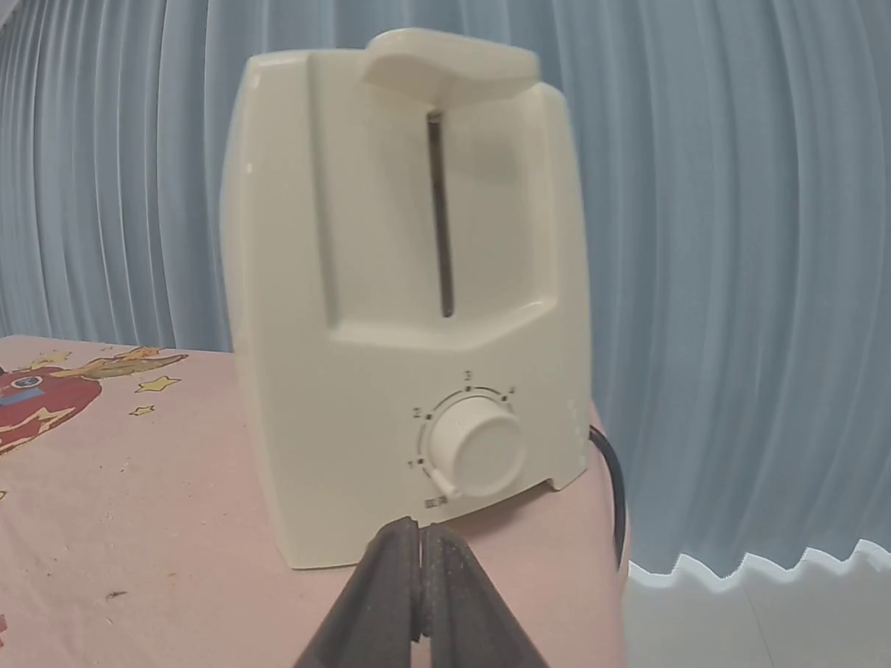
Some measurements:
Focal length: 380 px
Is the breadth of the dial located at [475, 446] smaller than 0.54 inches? nope
